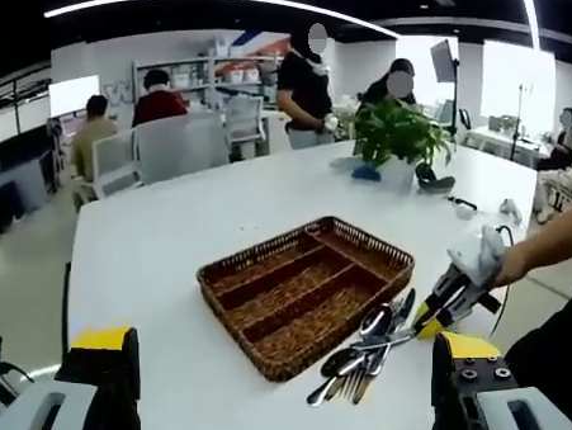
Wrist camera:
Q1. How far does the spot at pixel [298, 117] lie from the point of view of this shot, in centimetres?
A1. 155.9 centimetres, roughly.

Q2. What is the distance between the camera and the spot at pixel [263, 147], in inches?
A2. Roughly 137.9 inches.

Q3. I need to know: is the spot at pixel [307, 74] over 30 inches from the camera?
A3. Yes

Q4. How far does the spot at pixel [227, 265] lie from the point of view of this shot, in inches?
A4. The depth is 20.5 inches.

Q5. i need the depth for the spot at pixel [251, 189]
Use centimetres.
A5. About 95.1 centimetres.

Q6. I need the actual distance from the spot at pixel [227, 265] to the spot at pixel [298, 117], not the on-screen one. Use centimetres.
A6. The distance is about 126.6 centimetres.

